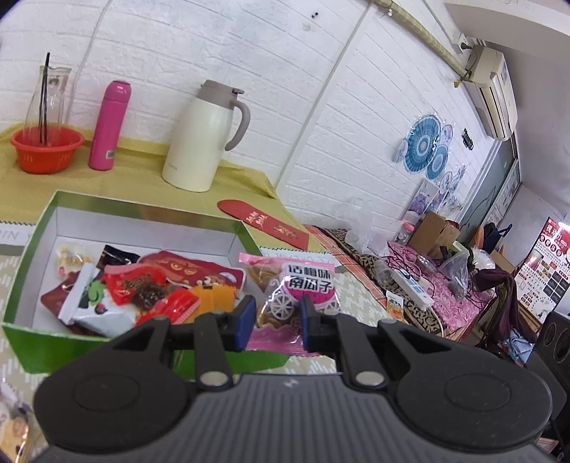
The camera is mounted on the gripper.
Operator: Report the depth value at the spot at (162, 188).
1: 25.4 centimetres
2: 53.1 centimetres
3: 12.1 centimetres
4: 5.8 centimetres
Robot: 2: 53.1 centimetres
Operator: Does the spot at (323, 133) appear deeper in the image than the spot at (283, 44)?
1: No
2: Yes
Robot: 2: Yes
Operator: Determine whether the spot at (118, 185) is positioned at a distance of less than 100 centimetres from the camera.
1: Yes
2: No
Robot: 1: Yes
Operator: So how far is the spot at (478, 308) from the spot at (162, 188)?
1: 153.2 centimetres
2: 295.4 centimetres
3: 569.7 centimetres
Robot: 1: 153.2 centimetres
